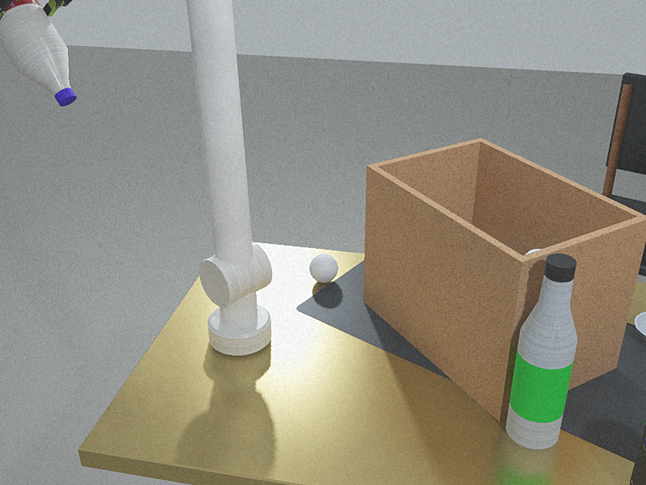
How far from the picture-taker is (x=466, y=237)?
2.800 feet

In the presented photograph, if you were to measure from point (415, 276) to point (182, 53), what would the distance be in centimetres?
506.7

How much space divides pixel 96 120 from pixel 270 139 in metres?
1.092

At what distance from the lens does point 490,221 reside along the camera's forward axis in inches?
43.58

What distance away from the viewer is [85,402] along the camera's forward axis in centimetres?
221.2

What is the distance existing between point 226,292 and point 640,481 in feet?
1.699

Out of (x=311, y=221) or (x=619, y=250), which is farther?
(x=311, y=221)

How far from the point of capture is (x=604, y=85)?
4.907m

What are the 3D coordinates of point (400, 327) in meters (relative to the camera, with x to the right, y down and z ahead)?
(0.107, 0.119, 1.038)

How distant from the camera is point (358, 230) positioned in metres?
3.147

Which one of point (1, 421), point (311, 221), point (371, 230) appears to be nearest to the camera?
point (371, 230)

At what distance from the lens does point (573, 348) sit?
0.789 metres

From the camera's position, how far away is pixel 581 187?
0.943 m

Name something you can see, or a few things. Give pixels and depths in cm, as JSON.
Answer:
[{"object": "ball", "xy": [323, 267], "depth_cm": 113.3}]

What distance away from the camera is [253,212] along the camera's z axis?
10.826ft

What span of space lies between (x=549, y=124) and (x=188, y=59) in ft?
8.883

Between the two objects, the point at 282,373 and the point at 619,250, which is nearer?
the point at 619,250

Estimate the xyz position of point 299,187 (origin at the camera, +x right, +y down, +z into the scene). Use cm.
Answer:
(-10.9, -26.3, 353.6)
